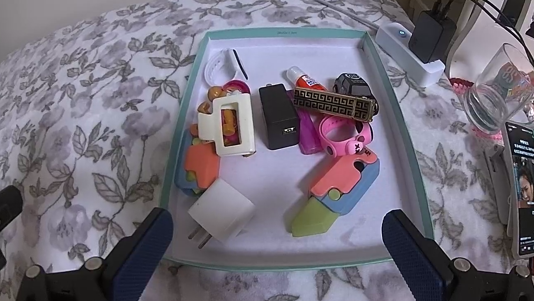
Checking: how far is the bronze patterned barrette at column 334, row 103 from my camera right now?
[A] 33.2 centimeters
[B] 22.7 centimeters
B
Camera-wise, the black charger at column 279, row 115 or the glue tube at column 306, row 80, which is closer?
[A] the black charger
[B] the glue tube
A
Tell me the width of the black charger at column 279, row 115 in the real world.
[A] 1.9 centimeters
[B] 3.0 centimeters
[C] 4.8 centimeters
B
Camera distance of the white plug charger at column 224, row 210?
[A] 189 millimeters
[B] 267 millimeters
A
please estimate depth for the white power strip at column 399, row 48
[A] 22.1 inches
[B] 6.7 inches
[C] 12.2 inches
C
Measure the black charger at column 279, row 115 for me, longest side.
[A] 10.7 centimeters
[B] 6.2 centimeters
B
